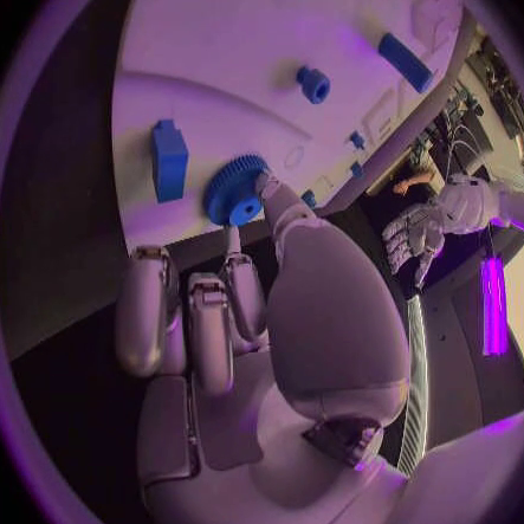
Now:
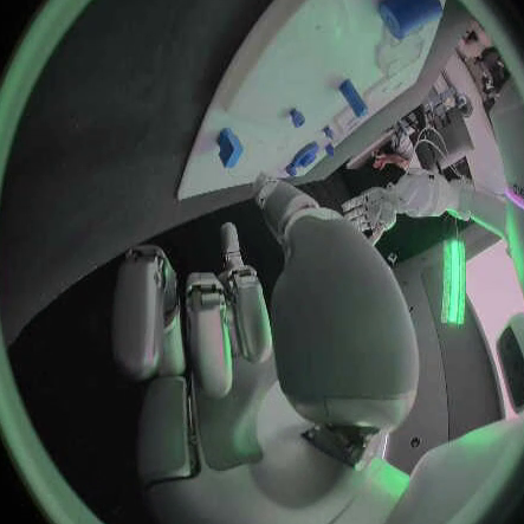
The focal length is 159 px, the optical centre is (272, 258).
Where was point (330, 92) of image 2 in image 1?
[365, 58]
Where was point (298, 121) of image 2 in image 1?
[315, 88]
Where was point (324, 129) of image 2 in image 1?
[352, 137]
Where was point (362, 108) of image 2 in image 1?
[422, 76]
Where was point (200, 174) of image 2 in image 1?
[152, 217]
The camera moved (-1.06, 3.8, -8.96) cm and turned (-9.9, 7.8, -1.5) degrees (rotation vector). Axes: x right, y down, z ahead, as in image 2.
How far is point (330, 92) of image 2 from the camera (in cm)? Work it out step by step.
Same point in image 1: (365, 58)
Lens distortion: too large to triangulate
Depth ~ 13.9 cm
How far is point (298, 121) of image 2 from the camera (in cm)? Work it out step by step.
Same point in image 1: (315, 88)
Lens distortion: too large to triangulate
Depth ~ 13.6 cm
